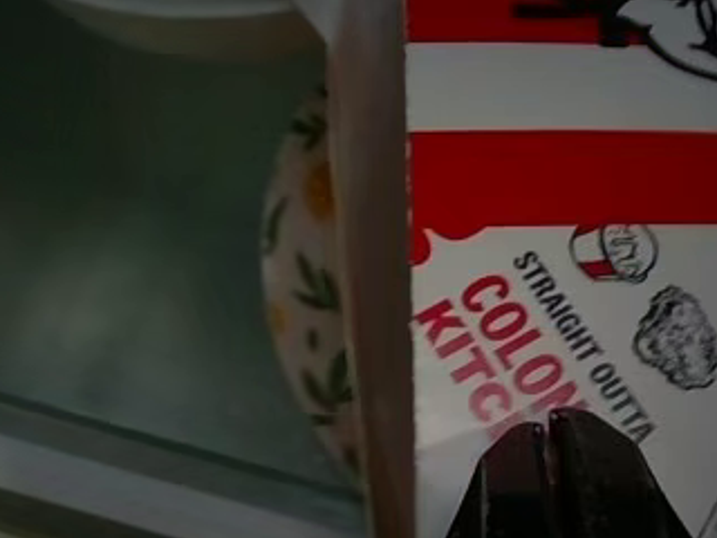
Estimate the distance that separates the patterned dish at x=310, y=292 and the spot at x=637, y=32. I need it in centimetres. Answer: Approx. 10.4 centimetres.
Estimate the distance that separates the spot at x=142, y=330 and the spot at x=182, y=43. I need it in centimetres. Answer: Approx. 7.8 centimetres.
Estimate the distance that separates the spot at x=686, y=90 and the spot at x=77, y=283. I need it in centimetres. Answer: Approx. 17.1 centimetres.
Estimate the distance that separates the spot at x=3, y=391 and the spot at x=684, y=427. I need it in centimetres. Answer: Approx. 17.6 centimetres.
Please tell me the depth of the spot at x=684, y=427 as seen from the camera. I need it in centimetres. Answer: Approx. 11.9 centimetres.
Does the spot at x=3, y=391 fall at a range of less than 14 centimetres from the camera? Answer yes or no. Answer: No.
